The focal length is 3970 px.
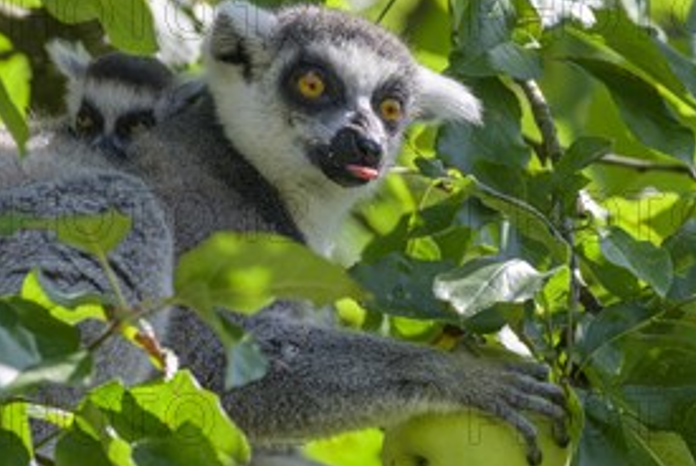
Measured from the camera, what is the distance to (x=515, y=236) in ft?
26.6

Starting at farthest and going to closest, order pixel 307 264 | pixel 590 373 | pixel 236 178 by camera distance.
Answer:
pixel 236 178, pixel 590 373, pixel 307 264

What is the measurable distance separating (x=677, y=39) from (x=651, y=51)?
2.62 m

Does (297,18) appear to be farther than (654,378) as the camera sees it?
Yes

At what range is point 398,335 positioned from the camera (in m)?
10.5

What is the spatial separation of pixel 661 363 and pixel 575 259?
279 millimetres

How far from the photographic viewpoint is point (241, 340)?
18.2 ft

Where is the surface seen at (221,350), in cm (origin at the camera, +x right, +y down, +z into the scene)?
(-32, 30, 999)

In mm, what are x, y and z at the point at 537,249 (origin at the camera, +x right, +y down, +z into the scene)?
(397, 34, 8324)

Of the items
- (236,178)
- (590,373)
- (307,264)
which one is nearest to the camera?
(307,264)

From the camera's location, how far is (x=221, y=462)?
606cm

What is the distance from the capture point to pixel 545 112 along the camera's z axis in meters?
9.71

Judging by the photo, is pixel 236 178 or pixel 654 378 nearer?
pixel 654 378

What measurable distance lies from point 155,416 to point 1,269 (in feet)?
8.43

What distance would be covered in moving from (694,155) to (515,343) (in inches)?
32.9

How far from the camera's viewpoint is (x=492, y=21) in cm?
832

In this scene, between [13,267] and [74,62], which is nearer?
[13,267]

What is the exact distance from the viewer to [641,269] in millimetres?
7524

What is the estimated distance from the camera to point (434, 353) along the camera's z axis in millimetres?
9486

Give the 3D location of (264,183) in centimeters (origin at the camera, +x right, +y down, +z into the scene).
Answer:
(-24, -14, 1127)

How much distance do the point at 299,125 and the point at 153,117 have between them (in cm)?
64

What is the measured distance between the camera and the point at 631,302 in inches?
312

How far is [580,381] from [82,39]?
443 centimetres
